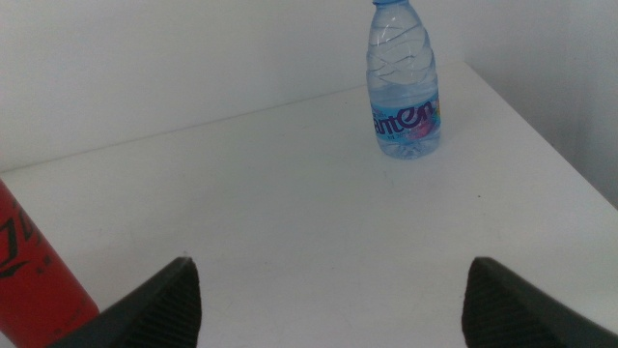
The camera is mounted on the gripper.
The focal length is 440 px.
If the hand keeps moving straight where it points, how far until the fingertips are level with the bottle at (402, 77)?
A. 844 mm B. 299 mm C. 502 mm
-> B
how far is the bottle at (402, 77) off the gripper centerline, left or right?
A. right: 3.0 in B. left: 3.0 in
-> A
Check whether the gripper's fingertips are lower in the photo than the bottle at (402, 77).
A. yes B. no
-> A
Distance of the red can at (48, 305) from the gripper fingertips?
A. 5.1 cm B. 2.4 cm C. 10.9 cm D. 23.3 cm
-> D
